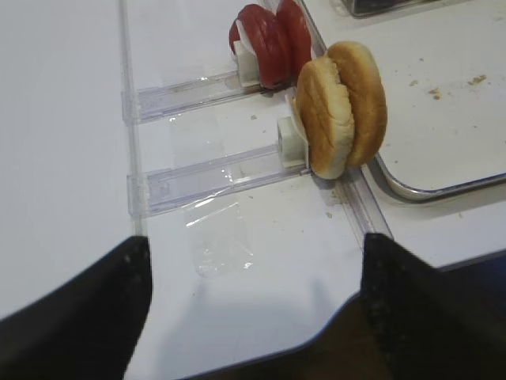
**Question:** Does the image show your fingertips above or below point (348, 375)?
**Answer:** above

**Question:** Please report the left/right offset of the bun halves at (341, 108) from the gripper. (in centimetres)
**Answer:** right 6 cm

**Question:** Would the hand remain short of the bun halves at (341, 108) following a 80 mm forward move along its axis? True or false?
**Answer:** true

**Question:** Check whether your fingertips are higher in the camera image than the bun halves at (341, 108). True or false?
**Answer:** false

